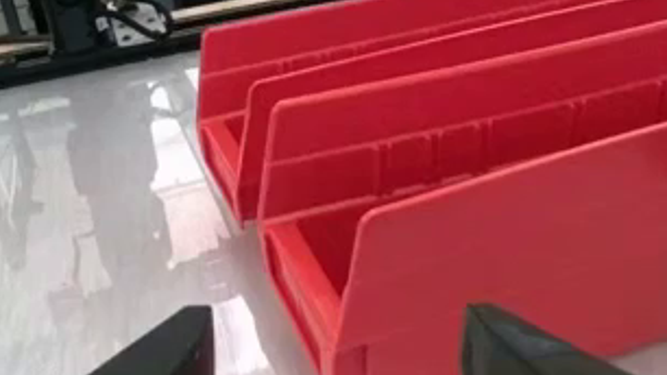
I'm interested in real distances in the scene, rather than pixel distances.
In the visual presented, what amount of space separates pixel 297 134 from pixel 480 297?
0.102 m

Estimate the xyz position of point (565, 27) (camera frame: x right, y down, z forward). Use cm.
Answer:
(11.6, -8.1, 37.3)

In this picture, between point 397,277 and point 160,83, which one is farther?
point 160,83

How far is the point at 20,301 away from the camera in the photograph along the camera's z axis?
33.4 cm

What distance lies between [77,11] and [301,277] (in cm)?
53.7

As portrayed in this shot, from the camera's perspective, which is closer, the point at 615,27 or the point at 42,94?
the point at 615,27

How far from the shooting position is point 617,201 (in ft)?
0.812

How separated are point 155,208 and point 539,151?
0.211 meters

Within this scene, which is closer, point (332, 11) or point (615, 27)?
point (615, 27)

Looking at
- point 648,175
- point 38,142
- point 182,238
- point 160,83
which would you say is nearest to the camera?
point 648,175

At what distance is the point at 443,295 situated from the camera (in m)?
0.237

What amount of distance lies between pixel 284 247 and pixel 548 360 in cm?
19.2

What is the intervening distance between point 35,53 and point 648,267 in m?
0.626

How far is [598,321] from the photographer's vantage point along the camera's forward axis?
275 millimetres

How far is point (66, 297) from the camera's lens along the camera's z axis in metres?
0.335

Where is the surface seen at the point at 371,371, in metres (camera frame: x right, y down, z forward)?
(0.013, 0.063, 0.243)

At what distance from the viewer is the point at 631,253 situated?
0.864ft

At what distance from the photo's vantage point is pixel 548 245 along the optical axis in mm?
245

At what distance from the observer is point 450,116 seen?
316 mm

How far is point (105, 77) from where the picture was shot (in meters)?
0.617

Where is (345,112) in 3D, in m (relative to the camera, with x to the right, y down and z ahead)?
(0.004, -0.031, 0.299)

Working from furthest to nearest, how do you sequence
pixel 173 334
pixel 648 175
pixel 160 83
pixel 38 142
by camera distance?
1. pixel 160 83
2. pixel 38 142
3. pixel 648 175
4. pixel 173 334

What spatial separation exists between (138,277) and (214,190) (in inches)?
3.46
